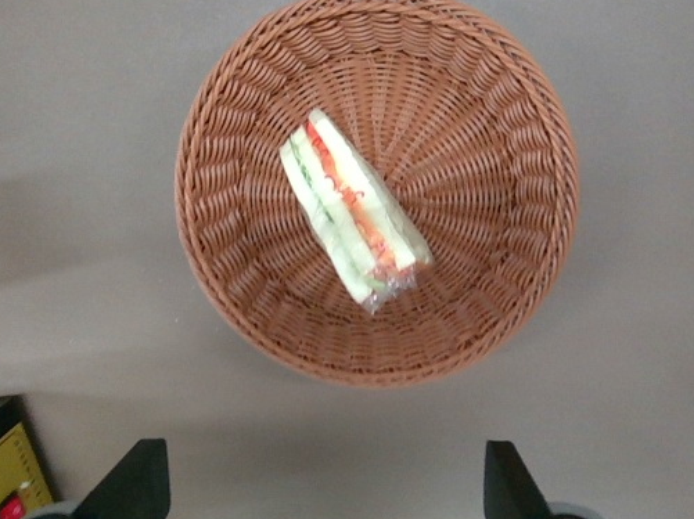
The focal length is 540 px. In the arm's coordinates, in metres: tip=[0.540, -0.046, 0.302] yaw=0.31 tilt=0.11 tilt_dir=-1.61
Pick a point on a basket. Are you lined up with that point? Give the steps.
Basket: at (437, 94)
Spot straight below the gripper: (360, 285)
Gap right in the image ~ 0.054 m
Gap up in the image ~ 0.117 m
Image right, in the arm's axes = (cos(yaw), sin(yaw)) = (cos(0.31), sin(0.31)) = (0.952, 0.305)
Image up, in the arm's axes = (-sin(yaw), cos(yaw)) = (-0.305, 0.952)
Move = gap right * image right + gap up * image up = 0.054 * (0.952, 0.305) + 0.117 * (-0.305, 0.952) = (0.016, 0.128) m
Goal = tip + move = (0.540, -0.046) + (0.016, 0.128) = (0.556, 0.082) m
Length of the move = sqrt(0.016**2 + 0.128**2) = 0.129 m
Lined up (within 0.02 m)? 0.129 >= 0.02, so no
